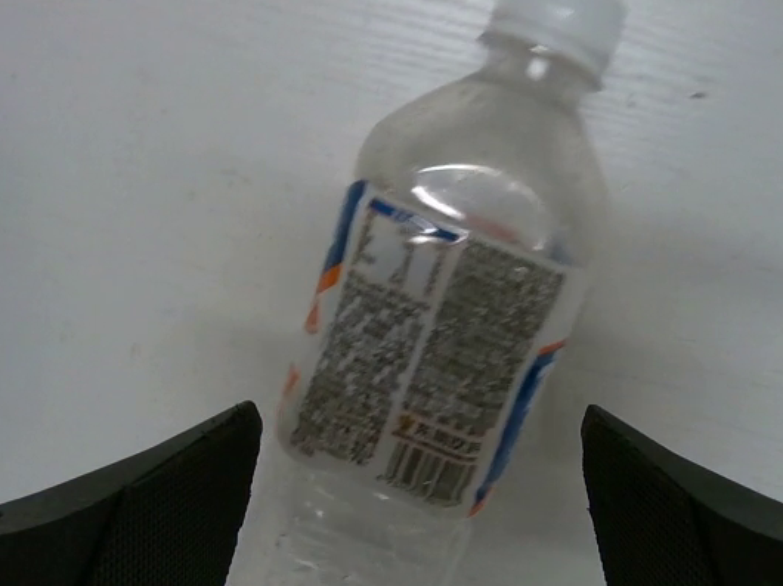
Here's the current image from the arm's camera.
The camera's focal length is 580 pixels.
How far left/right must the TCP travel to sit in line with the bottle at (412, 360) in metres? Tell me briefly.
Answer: Maybe 0.001 meters left.
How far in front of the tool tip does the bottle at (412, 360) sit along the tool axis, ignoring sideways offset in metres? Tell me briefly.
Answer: About 0.005 meters along the axis.
